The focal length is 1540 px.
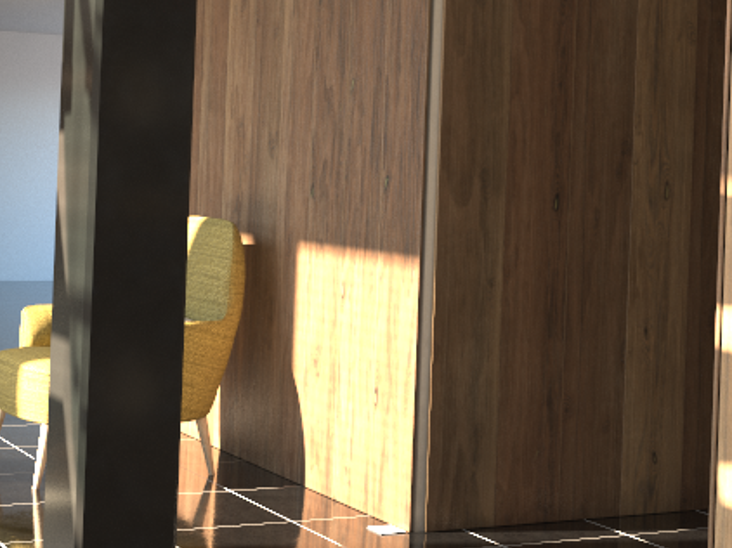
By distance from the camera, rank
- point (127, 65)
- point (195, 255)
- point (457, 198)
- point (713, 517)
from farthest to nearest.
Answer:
1. point (195, 255)
2. point (457, 198)
3. point (713, 517)
4. point (127, 65)

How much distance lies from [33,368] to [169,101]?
12.9ft

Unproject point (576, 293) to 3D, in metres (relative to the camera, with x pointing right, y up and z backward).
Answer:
(0.82, -0.07, -6.09)

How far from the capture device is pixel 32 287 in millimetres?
15797

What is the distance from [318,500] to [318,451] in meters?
0.22

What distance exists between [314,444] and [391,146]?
135 cm

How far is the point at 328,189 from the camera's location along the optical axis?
635cm

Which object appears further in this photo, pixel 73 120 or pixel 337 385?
pixel 337 385

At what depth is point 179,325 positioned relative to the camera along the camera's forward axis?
2562 mm

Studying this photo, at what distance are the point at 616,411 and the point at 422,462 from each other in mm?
898

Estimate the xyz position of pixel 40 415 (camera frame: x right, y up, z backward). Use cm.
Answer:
(-132, -57, -622)

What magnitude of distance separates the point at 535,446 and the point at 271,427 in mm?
1306

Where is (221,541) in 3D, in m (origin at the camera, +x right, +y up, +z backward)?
(-0.52, -0.95, -5.52)

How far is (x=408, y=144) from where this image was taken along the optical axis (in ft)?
19.0

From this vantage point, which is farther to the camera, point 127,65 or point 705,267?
point 705,267

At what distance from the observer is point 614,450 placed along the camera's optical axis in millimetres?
6238

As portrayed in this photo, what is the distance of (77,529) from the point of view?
2509 mm

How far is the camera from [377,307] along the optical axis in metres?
6.00

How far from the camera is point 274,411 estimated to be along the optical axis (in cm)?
677

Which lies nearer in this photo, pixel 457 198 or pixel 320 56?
pixel 457 198

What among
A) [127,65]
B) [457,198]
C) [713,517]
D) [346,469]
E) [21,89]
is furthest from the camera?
[21,89]

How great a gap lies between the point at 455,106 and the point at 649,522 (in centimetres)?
182

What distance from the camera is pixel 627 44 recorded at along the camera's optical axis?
612cm
